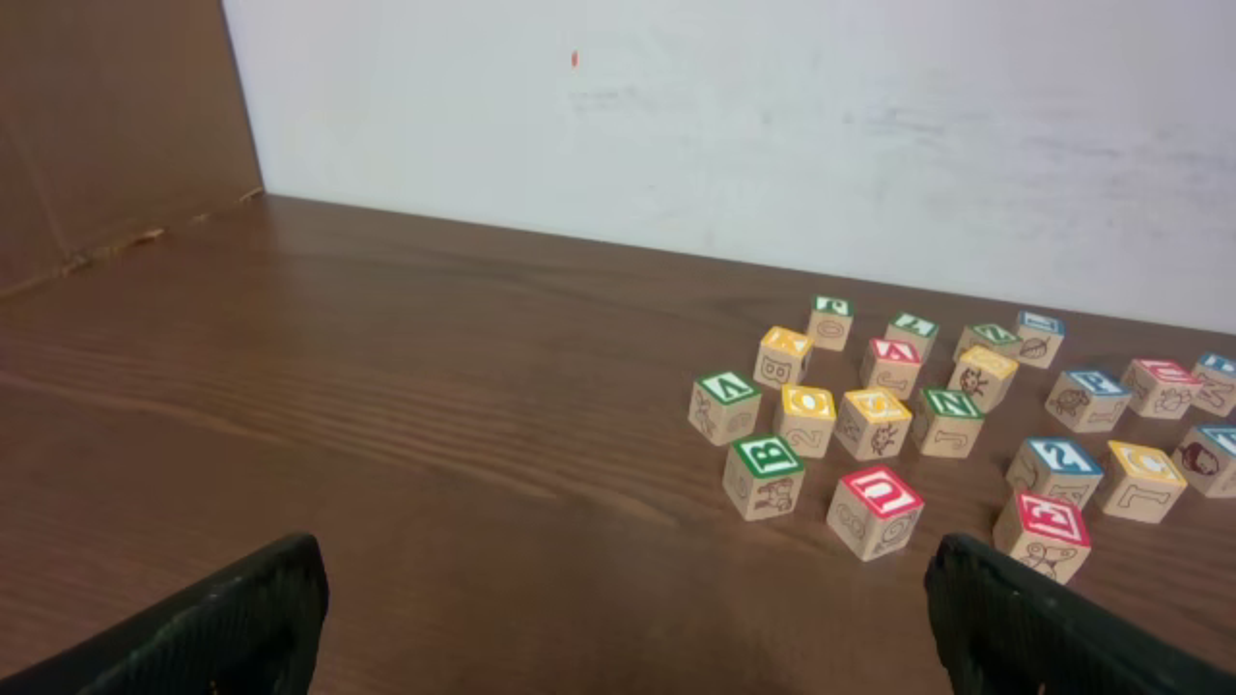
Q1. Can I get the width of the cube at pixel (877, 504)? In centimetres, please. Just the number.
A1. 4.4

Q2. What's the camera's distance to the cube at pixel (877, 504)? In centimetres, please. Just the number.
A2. 30.0

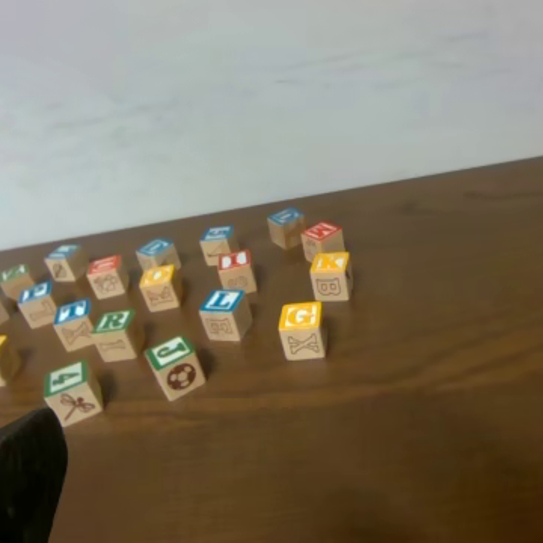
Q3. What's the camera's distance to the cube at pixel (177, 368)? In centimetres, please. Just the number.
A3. 34.3

